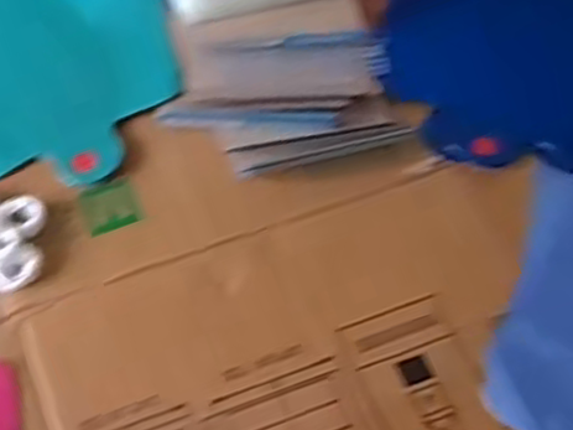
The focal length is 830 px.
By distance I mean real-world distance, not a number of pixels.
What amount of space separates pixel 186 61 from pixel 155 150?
2.86 inches

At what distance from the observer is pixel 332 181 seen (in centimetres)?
55.1

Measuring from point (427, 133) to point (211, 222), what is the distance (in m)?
0.161

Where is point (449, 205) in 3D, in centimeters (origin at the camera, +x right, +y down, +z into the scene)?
(10.0, -0.6, 54.8)

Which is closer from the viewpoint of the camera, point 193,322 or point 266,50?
point 193,322

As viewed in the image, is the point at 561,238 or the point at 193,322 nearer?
the point at 193,322

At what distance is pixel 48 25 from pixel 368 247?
27.0 centimetres

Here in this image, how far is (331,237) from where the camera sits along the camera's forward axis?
0.528 m

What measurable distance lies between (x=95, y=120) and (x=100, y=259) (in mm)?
99

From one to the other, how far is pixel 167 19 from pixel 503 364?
315 millimetres

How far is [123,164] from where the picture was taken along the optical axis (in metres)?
0.535

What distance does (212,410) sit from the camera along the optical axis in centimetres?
46.3

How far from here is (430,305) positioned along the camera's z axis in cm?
52.2

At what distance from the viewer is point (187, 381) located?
472 mm

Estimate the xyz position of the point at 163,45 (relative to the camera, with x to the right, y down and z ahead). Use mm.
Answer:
(-87, -117, 574)

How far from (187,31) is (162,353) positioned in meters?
0.230

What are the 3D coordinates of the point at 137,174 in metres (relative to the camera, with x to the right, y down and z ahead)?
(-0.098, -0.026, 0.533)

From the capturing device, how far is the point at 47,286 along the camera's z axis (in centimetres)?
48.6

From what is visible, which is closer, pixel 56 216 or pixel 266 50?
pixel 56 216

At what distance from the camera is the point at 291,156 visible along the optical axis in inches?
21.54

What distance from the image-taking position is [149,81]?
562mm
